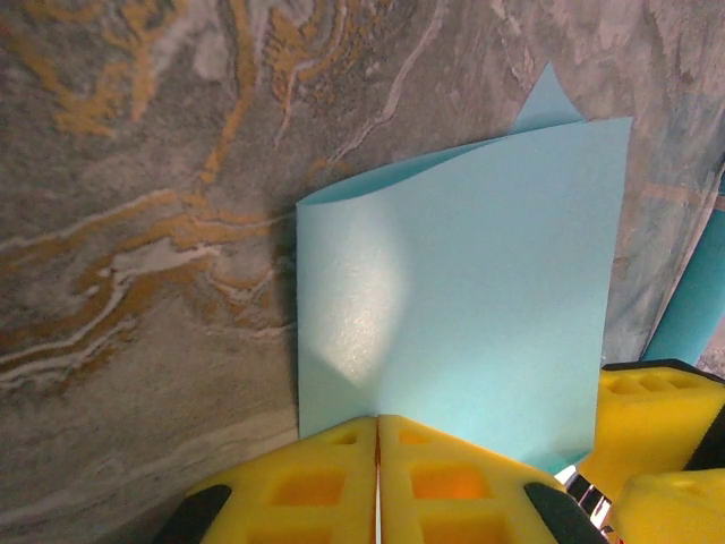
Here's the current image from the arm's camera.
> how much further back is the surface at x=701, y=512 compared to the surface at x=330, y=295
Answer in a sentence.
The surface at x=701, y=512 is farther from the camera than the surface at x=330, y=295 by 3 centimetres.
> how far is the surface at x=701, y=512 from the surface at x=339, y=367 in real life
Answer in a sentence.
distance from the surface at x=339, y=367 to the surface at x=701, y=512 is roughly 9 centimetres
> Camera distance of the surface at x=504, y=266? Answer in a sentence.
In camera coordinates, the surface at x=504, y=266 has a depth of 10 centimetres.
> Looking at this photo, what's the depth of the surface at x=440, y=163? Answer in a sentence.
The distance between the lens and the surface at x=440, y=163 is 8 centimetres.
> Which of the surface at x=610, y=436 and the surface at x=339, y=367 is the camera farther from? Answer in a sentence.
Between the surface at x=610, y=436 and the surface at x=339, y=367, the greater distance from the camera belongs to the surface at x=610, y=436.
> Check whether the distance from the camera to the surface at x=361, y=101 exceeds 3 centimetres. Yes or no?
Yes
> How far off is the surface at x=330, y=295 from the surface at x=440, y=163? Answer in a sentence.
The surface at x=440, y=163 and the surface at x=330, y=295 sit about 3 centimetres from each other.
> What is the Euclidean distance between the surface at x=504, y=266 and the surface at x=361, y=101? Answer in a sentence.
In the real scene, the surface at x=504, y=266 and the surface at x=361, y=101 are separated by 5 centimetres, point to point.
